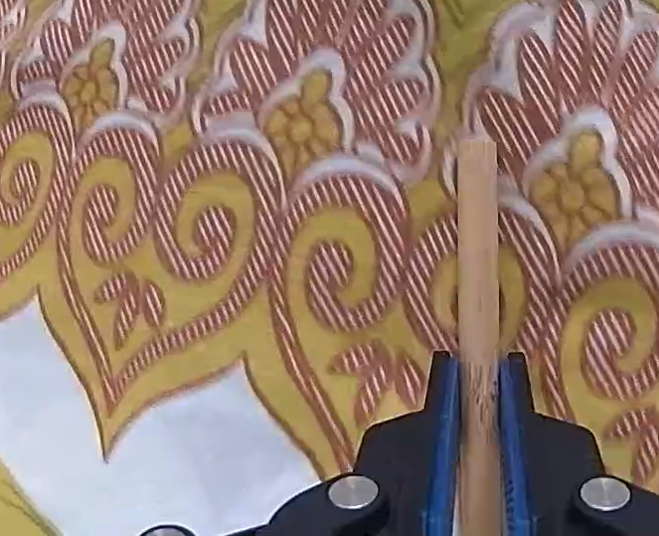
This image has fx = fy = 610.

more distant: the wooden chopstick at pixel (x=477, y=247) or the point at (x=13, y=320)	the point at (x=13, y=320)
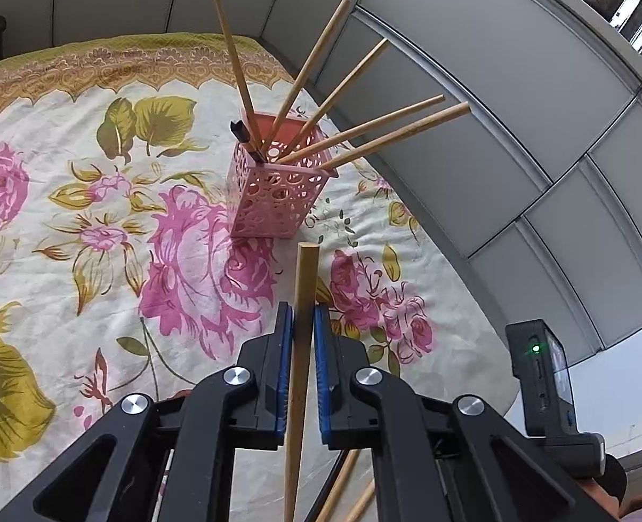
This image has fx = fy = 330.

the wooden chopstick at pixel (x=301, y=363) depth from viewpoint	0.125m
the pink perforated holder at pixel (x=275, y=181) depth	0.259m
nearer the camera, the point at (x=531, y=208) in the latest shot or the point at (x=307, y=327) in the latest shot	the point at (x=307, y=327) in the latest shot
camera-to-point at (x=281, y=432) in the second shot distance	0.069m
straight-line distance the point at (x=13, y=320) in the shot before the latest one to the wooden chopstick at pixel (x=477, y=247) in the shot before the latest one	0.107m
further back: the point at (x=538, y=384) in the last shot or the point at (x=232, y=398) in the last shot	the point at (x=538, y=384) in the last shot
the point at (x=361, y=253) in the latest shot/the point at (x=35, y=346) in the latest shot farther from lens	the point at (x=361, y=253) in the latest shot
